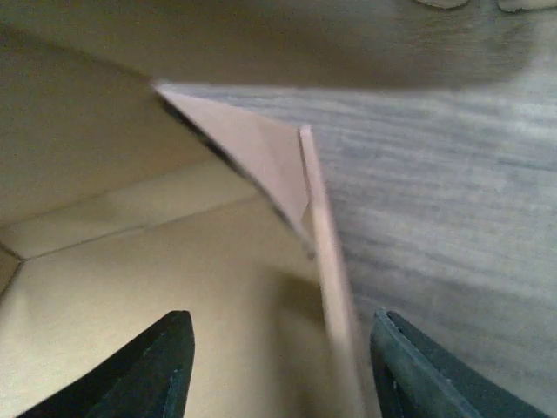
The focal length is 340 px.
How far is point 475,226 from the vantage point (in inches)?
5.55

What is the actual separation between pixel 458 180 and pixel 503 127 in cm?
3.6

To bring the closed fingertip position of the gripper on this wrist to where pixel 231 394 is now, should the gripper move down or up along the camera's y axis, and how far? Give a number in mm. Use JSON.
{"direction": "down", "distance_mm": 40}

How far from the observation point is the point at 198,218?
18.5 cm

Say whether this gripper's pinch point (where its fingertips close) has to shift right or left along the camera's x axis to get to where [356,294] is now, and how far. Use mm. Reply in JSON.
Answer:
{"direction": "right", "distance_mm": 32}

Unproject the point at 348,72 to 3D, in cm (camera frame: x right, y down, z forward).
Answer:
(4.4, -8.3, 20.7)

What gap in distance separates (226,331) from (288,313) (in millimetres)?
29

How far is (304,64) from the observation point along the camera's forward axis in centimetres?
22.3

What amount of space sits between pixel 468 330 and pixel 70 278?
19.9 centimetres

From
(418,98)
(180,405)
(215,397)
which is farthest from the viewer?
(418,98)

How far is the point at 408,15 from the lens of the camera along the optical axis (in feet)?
0.707

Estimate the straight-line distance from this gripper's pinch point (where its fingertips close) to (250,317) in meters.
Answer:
0.057

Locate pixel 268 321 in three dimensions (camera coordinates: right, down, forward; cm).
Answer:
(-0.4, 4.8, 14.6)

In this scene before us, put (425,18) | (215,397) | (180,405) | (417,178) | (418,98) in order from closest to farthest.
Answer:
(180,405)
(215,397)
(417,178)
(418,98)
(425,18)

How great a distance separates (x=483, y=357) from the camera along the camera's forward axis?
4.69 inches

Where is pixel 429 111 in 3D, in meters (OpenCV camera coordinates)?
(0.079, -0.051, 0.176)

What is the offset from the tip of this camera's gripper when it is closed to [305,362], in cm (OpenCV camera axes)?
(1.0, 2.6, 3.8)

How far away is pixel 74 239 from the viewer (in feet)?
0.648

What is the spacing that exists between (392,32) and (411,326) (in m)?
0.195

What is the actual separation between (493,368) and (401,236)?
5.8 cm

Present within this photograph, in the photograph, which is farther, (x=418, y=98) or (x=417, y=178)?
(x=418, y=98)

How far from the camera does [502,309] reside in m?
0.124

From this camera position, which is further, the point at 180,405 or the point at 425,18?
the point at 425,18

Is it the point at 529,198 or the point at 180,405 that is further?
the point at 529,198

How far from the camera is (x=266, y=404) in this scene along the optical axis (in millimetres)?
130

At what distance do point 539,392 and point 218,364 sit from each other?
11.5 centimetres

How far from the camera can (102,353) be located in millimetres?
162
